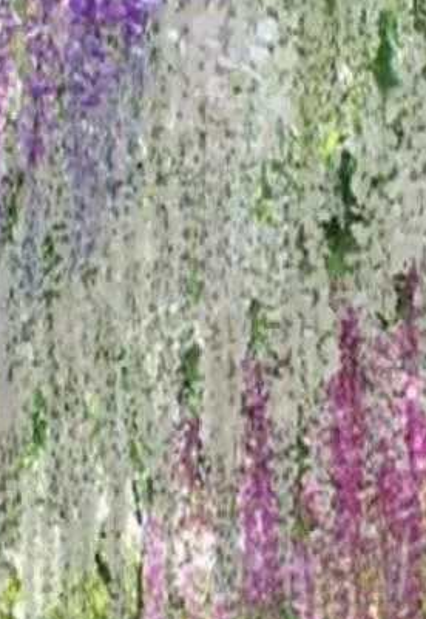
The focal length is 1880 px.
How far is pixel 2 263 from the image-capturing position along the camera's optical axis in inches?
132

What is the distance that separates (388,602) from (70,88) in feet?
5.59

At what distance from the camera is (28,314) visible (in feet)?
10.7

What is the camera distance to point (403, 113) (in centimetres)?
298

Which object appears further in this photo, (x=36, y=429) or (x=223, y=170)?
(x=36, y=429)

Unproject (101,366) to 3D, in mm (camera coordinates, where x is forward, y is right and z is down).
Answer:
(3273, -194, 99)

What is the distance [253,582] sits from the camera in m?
3.85

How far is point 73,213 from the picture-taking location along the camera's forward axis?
307 centimetres

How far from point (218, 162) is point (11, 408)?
69cm

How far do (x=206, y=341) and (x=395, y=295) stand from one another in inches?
18.1

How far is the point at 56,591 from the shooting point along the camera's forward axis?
3.53 meters

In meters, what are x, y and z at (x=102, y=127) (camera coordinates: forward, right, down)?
(2.99, -0.18, -0.29)

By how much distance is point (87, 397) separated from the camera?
3347 millimetres

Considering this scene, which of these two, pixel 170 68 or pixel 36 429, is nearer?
pixel 170 68

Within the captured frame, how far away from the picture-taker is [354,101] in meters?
3.07

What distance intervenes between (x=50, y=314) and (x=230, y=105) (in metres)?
0.62

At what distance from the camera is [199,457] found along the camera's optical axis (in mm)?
3677

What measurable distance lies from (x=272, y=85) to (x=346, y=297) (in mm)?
678

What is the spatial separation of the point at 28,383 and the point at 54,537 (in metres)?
0.33

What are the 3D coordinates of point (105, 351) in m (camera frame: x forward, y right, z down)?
(3.26, -0.19, 0.07)

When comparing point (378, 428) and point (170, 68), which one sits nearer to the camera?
point (170, 68)
